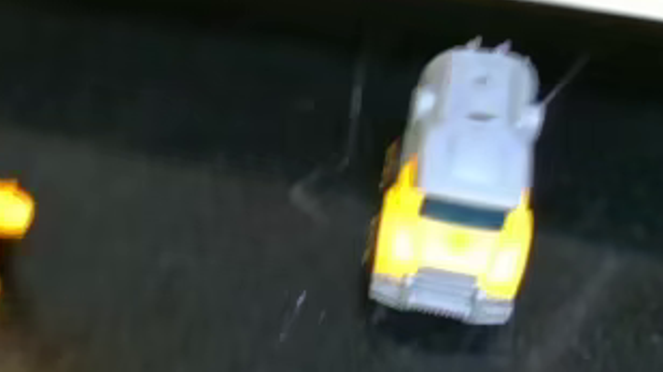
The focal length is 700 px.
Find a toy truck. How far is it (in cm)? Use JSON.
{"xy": [455, 224], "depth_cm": 26.4}
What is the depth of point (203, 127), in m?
0.363
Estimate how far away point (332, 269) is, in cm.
31.5
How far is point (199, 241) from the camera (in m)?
0.324
